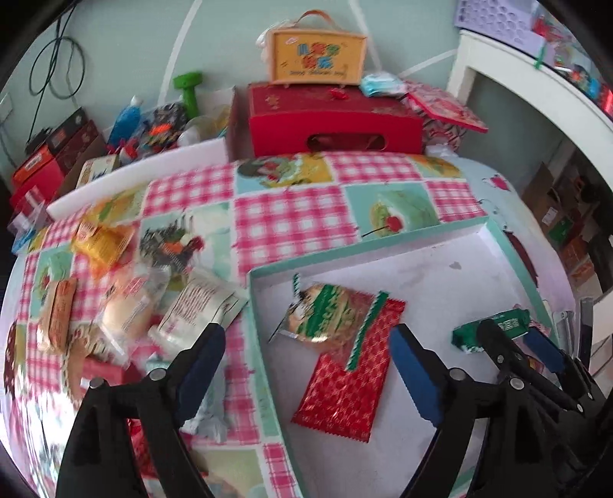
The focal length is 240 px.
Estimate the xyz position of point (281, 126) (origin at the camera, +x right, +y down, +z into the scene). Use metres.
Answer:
(-0.039, -0.219, 0.331)

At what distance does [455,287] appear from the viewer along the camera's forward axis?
0.207 metres

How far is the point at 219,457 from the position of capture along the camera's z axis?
129 millimetres

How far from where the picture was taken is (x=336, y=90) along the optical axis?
0.359 meters

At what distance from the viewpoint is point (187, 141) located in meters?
0.323

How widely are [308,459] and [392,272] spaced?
0.596 feet

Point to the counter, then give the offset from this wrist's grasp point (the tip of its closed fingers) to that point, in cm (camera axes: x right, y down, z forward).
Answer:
(290,218), offset (-1.5, -8.2, 11.4)

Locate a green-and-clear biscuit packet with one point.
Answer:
(326, 318)

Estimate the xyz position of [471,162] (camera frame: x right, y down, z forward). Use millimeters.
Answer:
(325, -198, 345)

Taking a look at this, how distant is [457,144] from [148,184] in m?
0.685

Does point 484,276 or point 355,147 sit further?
point 355,147

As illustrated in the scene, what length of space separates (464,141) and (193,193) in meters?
0.921

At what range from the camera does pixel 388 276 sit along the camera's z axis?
0.214 meters

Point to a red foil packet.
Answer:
(345, 387)

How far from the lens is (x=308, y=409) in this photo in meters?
0.149

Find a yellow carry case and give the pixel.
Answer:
(315, 57)

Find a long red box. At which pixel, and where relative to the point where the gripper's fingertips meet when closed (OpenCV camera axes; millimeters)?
(333, 122), offset (47, -271, 213)

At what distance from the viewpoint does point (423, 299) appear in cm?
20.1

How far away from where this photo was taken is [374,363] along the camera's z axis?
16.3cm

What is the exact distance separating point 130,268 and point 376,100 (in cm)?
50.3

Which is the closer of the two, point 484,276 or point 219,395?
point 219,395

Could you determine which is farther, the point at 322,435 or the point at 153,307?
the point at 153,307
